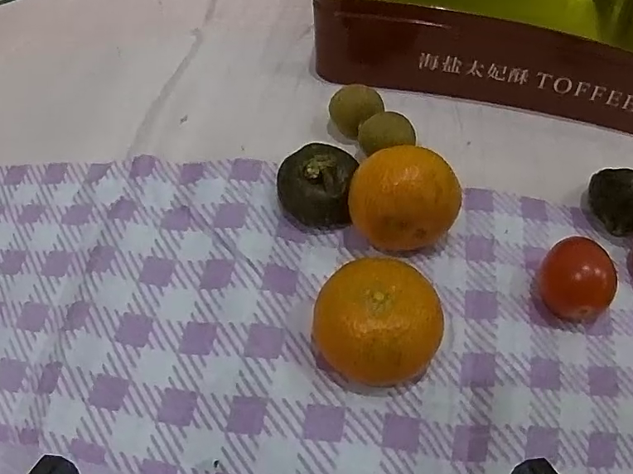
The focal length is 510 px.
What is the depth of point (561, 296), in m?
0.17
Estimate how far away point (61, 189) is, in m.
0.23
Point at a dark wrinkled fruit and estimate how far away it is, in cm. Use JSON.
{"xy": [314, 184], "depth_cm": 20.1}
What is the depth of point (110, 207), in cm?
21.8
